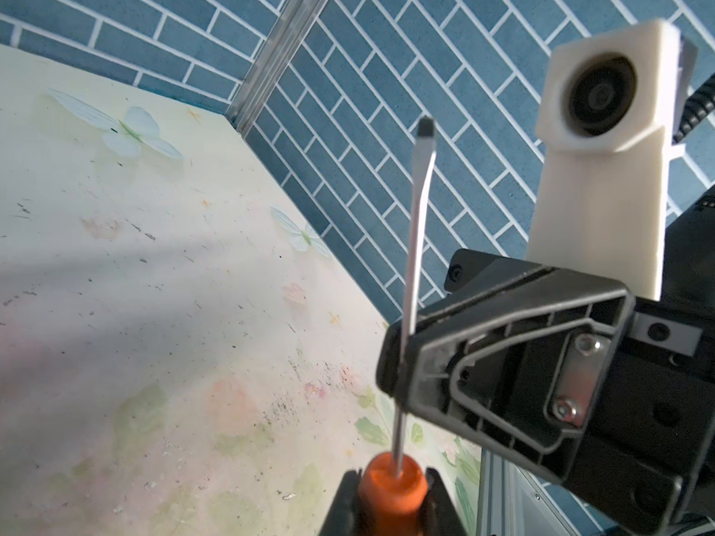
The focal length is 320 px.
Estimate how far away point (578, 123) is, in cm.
10.2
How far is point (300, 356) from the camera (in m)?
0.350
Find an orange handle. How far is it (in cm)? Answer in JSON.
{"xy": [392, 496], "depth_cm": 7.7}
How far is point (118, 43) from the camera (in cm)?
40.8
